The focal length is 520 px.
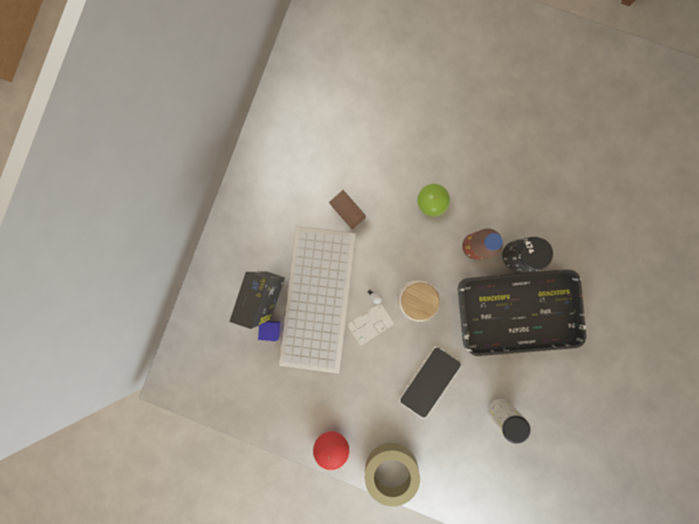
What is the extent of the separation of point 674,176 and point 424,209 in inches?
20.82

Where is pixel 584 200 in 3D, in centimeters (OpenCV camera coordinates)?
(49.3, -13.0, 109.8)

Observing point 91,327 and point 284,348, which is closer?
point 91,327

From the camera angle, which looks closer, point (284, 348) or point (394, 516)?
point (284, 348)

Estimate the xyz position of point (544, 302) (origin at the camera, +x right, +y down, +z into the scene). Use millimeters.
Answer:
(410, 85, 1097)

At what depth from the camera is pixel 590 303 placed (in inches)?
43.10

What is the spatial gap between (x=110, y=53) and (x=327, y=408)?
78.1cm

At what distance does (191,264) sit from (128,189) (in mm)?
327

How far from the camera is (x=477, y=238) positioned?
0.973 meters

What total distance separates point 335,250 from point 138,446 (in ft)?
3.852

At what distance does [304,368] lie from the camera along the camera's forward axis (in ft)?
3.647

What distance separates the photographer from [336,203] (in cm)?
106.2

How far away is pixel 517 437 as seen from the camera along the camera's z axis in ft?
3.176

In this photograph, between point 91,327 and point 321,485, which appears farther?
point 321,485

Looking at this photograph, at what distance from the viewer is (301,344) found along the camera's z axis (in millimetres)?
1109

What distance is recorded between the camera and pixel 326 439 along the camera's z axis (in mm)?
1063

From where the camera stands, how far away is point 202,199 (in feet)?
3.805
